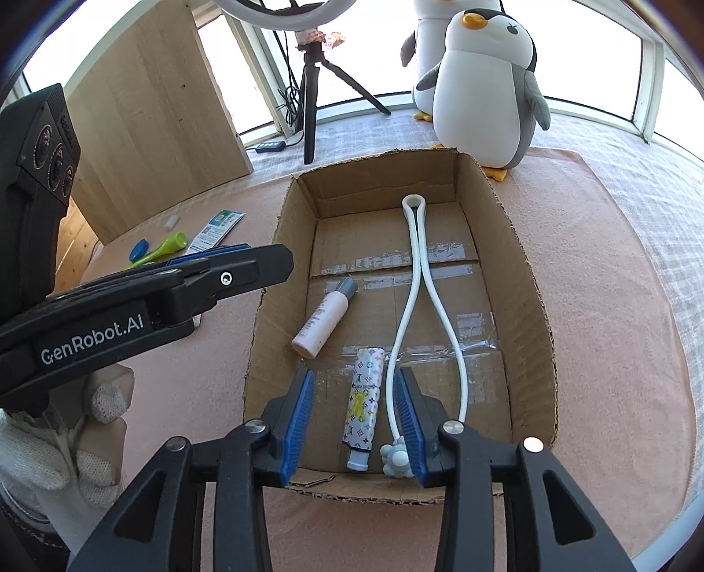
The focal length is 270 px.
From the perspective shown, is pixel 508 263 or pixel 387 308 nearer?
pixel 508 263

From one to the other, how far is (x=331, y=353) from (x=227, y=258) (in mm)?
127

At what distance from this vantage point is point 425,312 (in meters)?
0.21

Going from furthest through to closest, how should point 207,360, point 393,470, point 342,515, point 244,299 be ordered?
point 244,299 > point 207,360 > point 342,515 > point 393,470

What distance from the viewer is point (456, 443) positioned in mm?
67

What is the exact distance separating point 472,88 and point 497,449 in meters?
0.31

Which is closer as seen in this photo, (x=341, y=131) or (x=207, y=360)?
(x=207, y=360)

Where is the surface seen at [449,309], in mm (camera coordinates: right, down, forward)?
(75, 3, 204)

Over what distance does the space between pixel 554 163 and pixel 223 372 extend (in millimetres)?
482

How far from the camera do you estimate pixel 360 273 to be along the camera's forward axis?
0.784ft

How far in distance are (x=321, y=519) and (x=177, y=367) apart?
8.36 inches

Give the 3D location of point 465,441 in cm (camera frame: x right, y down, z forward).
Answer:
(3.3, 4.0, 6.7)

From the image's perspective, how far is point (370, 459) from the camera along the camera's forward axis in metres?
0.16

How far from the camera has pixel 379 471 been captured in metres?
0.16

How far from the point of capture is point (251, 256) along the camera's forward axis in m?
0.11

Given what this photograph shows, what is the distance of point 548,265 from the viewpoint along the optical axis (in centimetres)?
20.1

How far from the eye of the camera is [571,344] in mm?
165

